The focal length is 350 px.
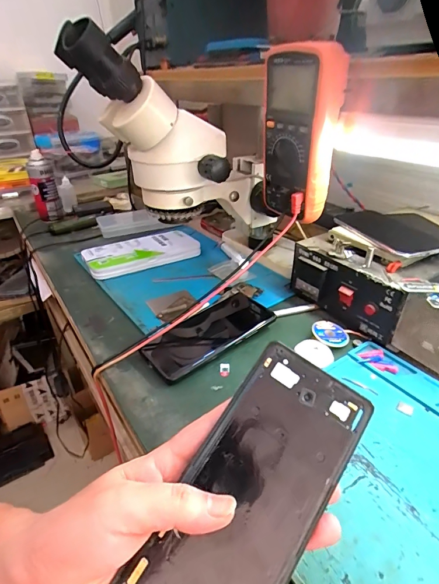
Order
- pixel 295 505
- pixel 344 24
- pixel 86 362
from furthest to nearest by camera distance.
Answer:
pixel 86 362 > pixel 344 24 > pixel 295 505

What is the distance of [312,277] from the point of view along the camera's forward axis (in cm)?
47.8

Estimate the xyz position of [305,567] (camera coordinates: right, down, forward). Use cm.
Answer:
(5.7, 18.4, 23.3)

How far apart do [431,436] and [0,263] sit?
4.118 ft

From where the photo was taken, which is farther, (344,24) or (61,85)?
(61,85)

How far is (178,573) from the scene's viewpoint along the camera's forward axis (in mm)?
184

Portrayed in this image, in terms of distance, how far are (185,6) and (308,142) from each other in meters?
0.476

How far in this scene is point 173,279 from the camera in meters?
0.586

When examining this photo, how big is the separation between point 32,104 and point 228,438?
1212 mm

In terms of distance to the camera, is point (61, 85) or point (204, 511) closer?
point (204, 511)

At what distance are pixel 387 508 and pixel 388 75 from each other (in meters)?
0.397

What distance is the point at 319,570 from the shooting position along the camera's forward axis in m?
0.232

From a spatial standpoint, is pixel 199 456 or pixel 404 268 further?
pixel 404 268

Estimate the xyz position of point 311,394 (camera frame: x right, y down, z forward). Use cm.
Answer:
(5.7, 6.4, 21.6)

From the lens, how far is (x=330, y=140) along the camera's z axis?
38.1 centimetres

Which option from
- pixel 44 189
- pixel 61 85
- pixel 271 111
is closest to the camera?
pixel 271 111

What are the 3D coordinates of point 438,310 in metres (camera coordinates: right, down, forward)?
(0.218, 0.019, 0.350)

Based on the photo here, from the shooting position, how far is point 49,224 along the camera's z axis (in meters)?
0.770

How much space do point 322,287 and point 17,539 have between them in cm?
39.4

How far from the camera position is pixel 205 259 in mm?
640

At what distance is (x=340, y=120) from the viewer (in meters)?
0.376

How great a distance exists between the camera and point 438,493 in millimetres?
275

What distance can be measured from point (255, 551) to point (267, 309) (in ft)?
1.117
